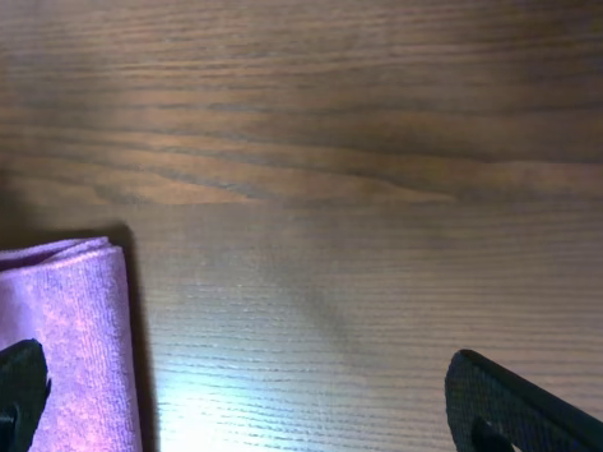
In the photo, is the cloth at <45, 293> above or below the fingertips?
In the photo, the cloth at <45, 293> is above the fingertips.
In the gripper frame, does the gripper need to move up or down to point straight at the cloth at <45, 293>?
It's down in the gripper's frame.
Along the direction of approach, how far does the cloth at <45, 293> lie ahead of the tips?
About 12.3 cm, forward only.
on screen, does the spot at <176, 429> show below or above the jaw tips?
The spot at <176, 429> appears below the jaw tips in the picture.
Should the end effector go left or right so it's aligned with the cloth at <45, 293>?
It's left for the cloth at <45, 293>.
